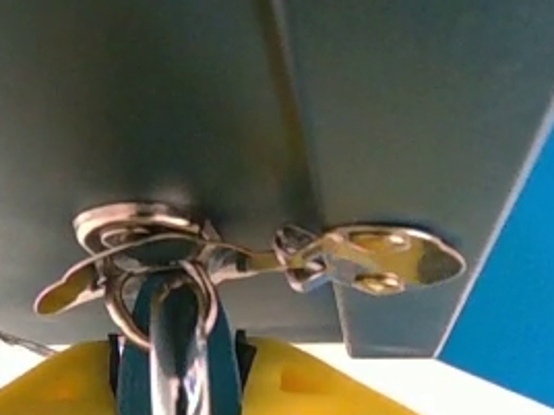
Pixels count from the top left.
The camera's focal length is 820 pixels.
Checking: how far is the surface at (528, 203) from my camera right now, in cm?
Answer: 63.6 cm
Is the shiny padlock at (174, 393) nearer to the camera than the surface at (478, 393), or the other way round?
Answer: the shiny padlock at (174, 393)
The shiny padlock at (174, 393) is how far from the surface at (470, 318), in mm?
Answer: 617 mm
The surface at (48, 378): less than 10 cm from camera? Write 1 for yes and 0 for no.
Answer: 1
